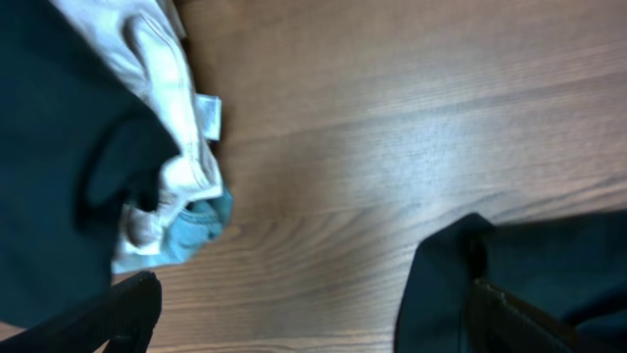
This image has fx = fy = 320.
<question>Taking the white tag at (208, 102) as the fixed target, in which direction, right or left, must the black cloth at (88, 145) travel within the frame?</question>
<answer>Right.</answer>
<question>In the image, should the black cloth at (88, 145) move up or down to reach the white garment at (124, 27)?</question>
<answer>Up.</answer>
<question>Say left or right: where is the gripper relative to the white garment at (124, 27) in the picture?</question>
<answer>Right.</answer>
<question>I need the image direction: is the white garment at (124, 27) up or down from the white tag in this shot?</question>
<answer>Up.</answer>
